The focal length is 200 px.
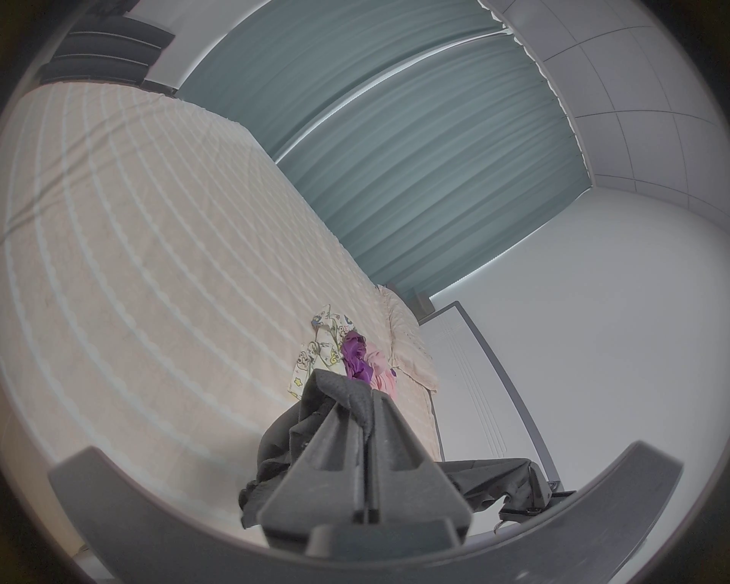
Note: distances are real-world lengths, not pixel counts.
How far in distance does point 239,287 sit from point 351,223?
129.4 cm

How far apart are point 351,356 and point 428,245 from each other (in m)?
1.386

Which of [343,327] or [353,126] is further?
[353,126]

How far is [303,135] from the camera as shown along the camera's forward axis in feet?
4.047

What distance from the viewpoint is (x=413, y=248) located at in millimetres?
1655

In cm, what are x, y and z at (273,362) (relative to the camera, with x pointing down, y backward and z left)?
(15.2, -38.7, 19.7)

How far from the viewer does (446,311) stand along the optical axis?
58.65 inches

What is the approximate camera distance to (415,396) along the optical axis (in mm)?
913

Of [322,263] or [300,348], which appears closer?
[300,348]

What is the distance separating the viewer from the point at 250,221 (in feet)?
1.892

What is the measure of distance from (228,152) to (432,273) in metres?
1.732

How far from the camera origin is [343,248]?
4.257 ft

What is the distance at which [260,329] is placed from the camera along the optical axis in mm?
409

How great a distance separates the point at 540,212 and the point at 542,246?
0.436m

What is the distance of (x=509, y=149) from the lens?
1.193 m

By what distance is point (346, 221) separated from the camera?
1562 mm

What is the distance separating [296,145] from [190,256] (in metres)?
1.453

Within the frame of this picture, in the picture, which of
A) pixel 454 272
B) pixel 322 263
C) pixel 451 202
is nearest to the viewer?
pixel 322 263

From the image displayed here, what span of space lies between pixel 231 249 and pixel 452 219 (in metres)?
1.602

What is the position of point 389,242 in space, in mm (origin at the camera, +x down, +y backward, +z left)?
(-416, -1638, -214)

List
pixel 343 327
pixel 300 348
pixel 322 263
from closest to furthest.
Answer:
pixel 300 348 → pixel 343 327 → pixel 322 263

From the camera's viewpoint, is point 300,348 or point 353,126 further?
point 353,126

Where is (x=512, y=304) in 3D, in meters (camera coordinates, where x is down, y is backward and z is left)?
(0.087, -1.136, -0.993)
